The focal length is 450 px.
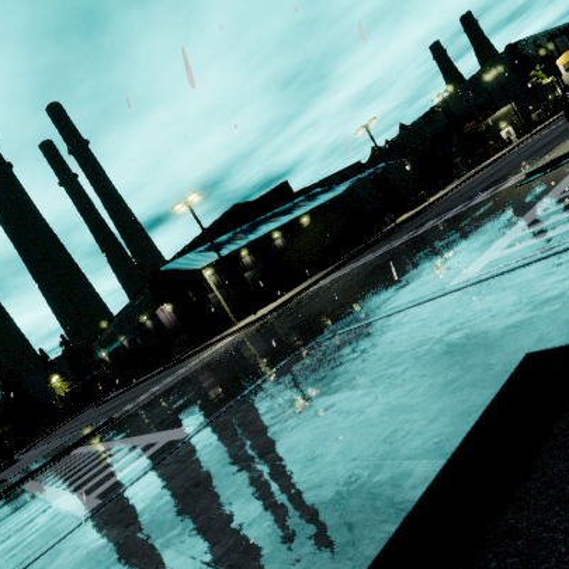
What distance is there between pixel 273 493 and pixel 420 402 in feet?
4.53

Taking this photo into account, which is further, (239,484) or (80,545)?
(80,545)

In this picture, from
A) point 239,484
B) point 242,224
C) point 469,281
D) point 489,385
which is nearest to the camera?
point 489,385

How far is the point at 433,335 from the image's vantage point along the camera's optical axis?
517cm

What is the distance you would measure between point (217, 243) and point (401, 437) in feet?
134

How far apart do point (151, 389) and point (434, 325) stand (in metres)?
25.1

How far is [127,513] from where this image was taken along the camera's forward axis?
16.1 feet

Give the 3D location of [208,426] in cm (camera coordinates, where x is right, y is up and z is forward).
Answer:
(-124, -232, 697)

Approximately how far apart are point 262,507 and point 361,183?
110 feet

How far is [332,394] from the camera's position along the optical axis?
508 centimetres

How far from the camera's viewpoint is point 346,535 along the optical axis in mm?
2425

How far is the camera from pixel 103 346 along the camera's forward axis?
59.3m

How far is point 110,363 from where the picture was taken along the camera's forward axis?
197ft

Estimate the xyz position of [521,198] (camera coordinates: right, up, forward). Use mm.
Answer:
(6406, 2210, 13766)

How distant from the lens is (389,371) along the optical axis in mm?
4766

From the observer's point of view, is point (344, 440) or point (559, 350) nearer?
point (559, 350)

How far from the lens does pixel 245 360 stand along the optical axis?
47.9ft

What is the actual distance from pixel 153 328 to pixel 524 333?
45.2 m

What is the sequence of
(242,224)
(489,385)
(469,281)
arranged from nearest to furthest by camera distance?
1. (489,385)
2. (469,281)
3. (242,224)

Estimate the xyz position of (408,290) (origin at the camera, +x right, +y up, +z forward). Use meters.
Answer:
(2.61, -0.20, 10.22)

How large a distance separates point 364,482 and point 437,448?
19.9 inches

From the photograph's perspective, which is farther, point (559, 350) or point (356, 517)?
point (559, 350)

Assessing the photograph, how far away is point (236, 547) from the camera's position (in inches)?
114
